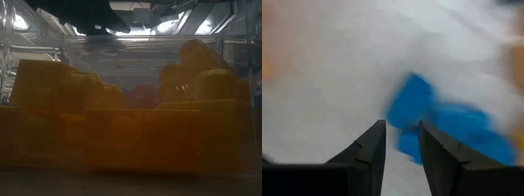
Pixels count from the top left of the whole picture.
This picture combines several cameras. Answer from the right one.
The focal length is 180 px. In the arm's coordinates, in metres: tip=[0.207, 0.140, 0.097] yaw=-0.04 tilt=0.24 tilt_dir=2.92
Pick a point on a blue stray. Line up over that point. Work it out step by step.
Blue stray: at (442, 122)
Where the gripper would land: (416, 91)
Offset right in the picture ≈ 0.028 m
Offset up in the picture ≈ -0.027 m
Picture right, in the arm's axes = (cos(yaw), sin(yaw)) = (cos(-0.04), sin(-0.04)) = (0.999, -0.040)
Picture up, in the arm's axes = (-sin(yaw), cos(yaw)) = (0.040, 0.999)
Move = offset right * picture right + offset up * picture up = 0.028 * (0.999, -0.040) + (-0.027) * (0.040, 0.999) = (0.027, -0.028) m
Goal = tip + move = (0.207, 0.140) + (0.027, -0.028) = (0.234, 0.112) m
Distance to move = sqrt(0.027^2 + (-0.028)^2) = 0.039 m
Lined up to begin with (within 0.02 m)? 0.039 >= 0.02, so no
